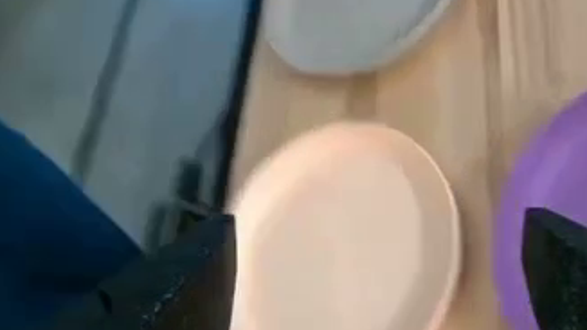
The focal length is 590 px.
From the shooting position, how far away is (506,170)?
36.1 cm

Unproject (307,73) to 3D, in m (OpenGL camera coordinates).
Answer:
(0.012, 0.079, -0.498)

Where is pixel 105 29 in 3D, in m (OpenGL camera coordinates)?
(-0.744, 0.539, -2.335)

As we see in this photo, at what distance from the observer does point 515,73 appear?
1.257 ft

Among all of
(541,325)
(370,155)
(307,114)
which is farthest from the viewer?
(307,114)

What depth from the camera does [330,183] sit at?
43.4 cm

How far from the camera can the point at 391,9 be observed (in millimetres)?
472

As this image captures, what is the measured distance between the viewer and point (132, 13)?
2.272 meters

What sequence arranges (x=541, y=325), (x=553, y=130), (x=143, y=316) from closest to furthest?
(x=143, y=316)
(x=541, y=325)
(x=553, y=130)

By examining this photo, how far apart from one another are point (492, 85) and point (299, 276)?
0.188 m

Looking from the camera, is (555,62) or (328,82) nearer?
(555,62)

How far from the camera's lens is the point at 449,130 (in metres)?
0.396

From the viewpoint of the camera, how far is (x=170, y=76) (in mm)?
1950

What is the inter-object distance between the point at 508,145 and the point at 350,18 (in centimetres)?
19.2

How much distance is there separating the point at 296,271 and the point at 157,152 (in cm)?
145.7

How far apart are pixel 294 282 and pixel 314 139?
105 millimetres

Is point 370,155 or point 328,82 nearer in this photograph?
point 370,155

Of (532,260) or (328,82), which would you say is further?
(328,82)

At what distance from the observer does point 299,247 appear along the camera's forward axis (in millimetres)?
425

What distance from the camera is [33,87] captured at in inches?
97.39

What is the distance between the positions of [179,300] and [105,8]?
2.551m

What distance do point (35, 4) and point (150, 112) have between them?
1361 millimetres

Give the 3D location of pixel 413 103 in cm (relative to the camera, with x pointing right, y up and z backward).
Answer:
(8.8, 4.5, -42.2)
